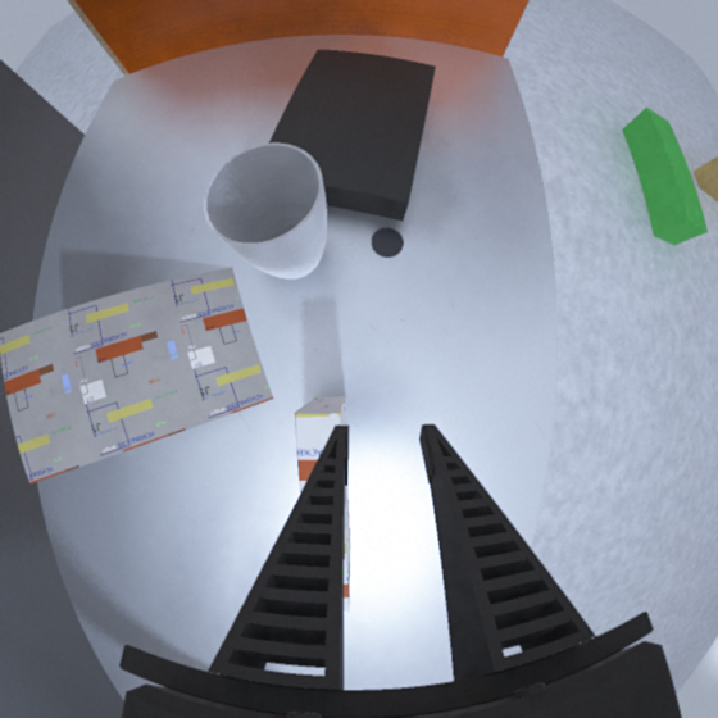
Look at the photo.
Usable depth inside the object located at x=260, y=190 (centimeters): 8.8 centimetres
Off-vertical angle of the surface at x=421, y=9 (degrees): 0°
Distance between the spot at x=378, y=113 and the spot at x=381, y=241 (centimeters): 11.0 centimetres
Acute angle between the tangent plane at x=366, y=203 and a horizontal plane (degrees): 90°
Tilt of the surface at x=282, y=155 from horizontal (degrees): 90°
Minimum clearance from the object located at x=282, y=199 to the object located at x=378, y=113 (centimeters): 1.5 centimetres
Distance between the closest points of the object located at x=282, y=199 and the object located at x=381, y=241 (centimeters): 3.6 centimetres
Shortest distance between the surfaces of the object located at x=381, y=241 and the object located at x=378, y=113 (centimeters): 0.8 centimetres
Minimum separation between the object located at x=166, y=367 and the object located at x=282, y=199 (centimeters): 2.7 centimetres
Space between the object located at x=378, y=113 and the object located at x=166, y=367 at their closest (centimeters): 6.4 centimetres
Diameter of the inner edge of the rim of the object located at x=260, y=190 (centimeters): 5.9 centimetres
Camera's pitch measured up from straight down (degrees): 2°
